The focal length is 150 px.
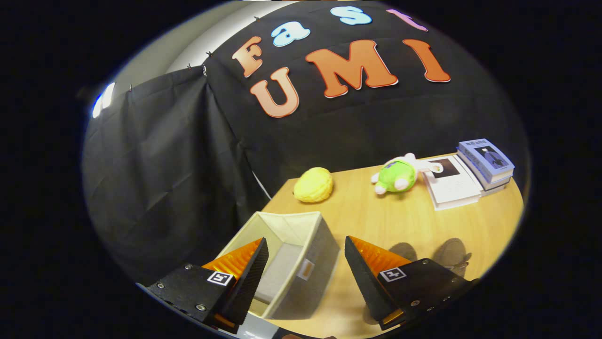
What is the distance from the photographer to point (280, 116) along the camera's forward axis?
2.645ft

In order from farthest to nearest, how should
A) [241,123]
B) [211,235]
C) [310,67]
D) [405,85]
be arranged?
[241,123], [211,235], [310,67], [405,85]

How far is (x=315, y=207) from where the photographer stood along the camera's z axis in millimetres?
574

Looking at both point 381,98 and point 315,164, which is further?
point 315,164

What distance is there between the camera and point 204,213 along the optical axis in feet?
2.492

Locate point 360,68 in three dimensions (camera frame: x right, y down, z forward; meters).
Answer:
(0.243, -0.538, 0.484)

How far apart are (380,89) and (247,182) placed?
993 millimetres

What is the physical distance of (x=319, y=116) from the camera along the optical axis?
2.328 feet

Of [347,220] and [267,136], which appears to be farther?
[267,136]

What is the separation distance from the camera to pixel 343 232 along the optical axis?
0.407 m

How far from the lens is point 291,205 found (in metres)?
0.657

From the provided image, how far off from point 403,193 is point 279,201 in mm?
541

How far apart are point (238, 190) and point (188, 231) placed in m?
0.462

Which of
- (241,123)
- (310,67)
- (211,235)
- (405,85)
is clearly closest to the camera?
(405,85)

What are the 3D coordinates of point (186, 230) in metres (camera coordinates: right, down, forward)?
(-0.687, 0.361, 0.641)

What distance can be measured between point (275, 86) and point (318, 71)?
0.268 meters

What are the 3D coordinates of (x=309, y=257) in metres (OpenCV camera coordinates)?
(0.006, 0.149, 0.214)

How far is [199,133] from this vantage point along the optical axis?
82.3cm

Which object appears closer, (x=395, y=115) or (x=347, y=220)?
(x=347, y=220)

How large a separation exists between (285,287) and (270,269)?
0.254 m

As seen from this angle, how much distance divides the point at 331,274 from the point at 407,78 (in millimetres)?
839

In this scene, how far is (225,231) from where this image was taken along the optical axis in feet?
2.715

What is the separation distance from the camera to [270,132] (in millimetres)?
890
